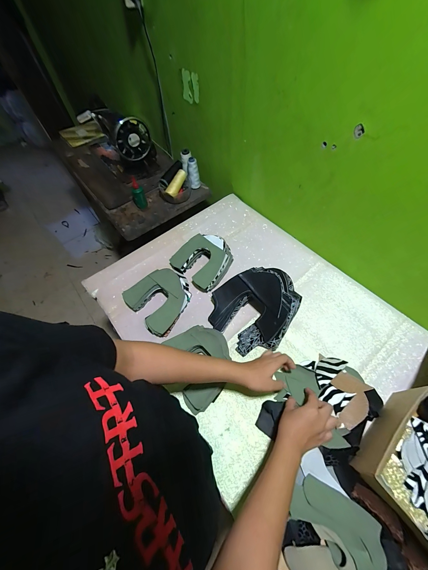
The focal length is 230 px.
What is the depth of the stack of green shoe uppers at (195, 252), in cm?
69.5
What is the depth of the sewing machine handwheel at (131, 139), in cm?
83.3
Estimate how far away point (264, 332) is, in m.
0.538
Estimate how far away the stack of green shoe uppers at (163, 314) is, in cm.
63.0
